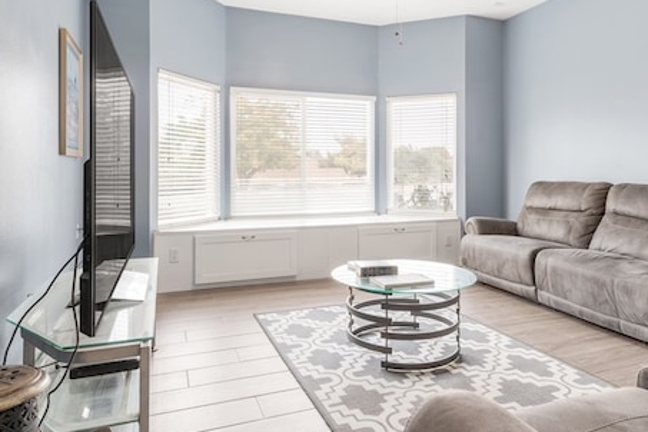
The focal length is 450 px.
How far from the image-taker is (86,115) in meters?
3.69

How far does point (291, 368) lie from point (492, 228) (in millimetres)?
2787

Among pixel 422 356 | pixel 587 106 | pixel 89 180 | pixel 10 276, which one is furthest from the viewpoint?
pixel 587 106

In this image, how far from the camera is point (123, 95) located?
2380 millimetres

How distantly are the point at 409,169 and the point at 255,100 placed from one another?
200 centimetres

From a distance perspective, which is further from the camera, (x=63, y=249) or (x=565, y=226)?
(x=565, y=226)

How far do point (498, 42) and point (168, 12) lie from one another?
12.3 feet

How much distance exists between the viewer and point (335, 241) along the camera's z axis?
481 cm

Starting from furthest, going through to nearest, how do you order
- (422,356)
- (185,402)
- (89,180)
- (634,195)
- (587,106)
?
(587,106)
(634,195)
(422,356)
(185,402)
(89,180)

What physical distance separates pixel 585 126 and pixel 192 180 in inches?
157

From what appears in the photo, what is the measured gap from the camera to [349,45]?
17.6ft

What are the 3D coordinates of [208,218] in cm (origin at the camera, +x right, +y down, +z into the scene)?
(-120, 1, 481)

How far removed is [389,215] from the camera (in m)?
5.50

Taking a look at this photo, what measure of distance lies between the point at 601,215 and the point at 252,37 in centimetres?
395

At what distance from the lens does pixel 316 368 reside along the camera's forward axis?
2658 mm

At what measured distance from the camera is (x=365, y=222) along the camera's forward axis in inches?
195

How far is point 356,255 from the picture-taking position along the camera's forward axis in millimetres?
4865

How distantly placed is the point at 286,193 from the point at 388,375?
3.01 meters

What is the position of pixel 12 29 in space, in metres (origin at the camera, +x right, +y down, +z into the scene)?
(-1.29, -0.78, 1.93)

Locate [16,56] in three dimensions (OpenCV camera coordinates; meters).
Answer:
(-1.30, -0.68, 1.98)

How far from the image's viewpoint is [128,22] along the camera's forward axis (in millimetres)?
3929

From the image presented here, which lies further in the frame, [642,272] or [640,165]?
[640,165]

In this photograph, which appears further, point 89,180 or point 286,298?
point 286,298
